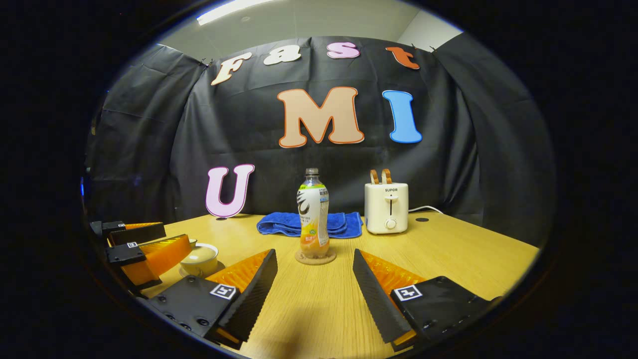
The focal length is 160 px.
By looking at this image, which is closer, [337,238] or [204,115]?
[337,238]

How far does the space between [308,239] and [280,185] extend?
1.445 ft

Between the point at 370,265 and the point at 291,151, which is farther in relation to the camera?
the point at 291,151

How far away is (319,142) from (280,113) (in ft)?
0.82

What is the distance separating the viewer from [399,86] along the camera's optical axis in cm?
62.4

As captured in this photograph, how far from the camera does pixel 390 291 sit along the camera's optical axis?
0.07 meters

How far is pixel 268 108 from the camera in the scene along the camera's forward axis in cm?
66.5

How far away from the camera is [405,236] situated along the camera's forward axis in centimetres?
40.9

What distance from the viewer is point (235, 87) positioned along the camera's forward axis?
664 mm

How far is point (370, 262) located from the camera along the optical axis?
11.5 cm

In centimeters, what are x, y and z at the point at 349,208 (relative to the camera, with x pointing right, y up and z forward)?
(12.9, -12.5, 69.1)

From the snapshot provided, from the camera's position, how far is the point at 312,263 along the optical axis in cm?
29.3

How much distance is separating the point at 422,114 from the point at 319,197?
75.9 cm

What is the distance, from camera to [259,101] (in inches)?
26.10

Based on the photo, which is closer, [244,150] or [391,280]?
[391,280]

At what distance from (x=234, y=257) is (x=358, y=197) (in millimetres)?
551

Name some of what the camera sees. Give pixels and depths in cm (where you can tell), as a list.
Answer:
- teacup (200,259)
- bottle (312,211): 30.9 cm

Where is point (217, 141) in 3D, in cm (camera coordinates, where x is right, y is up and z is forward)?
(-56.2, 25.9, 71.1)
